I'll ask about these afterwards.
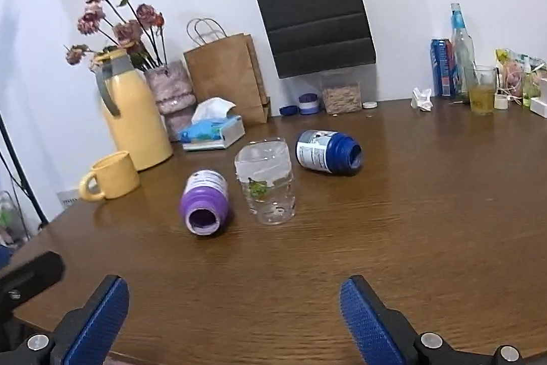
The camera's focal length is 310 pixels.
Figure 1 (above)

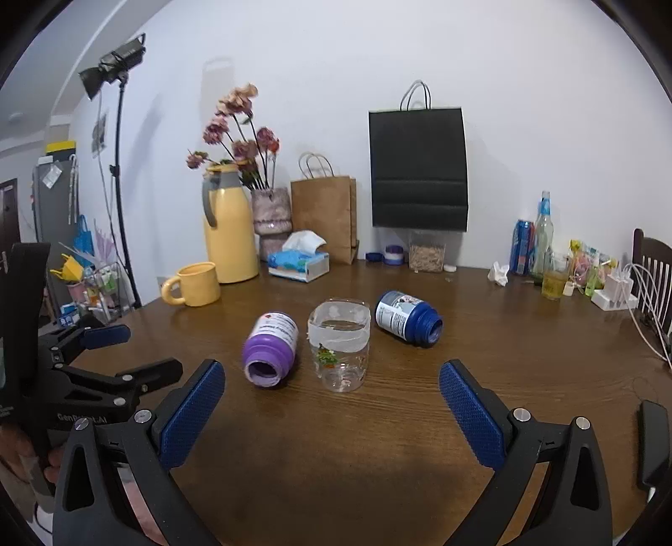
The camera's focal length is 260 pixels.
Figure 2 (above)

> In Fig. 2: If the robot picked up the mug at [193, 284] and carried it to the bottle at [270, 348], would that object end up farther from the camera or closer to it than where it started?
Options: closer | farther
closer
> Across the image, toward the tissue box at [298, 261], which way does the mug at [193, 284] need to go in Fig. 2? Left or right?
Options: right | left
right
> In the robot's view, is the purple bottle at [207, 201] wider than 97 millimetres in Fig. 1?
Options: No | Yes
No
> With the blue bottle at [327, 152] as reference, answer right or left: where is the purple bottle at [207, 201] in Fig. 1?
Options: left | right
left
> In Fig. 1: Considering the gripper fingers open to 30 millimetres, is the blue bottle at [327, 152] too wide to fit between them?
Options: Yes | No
Yes
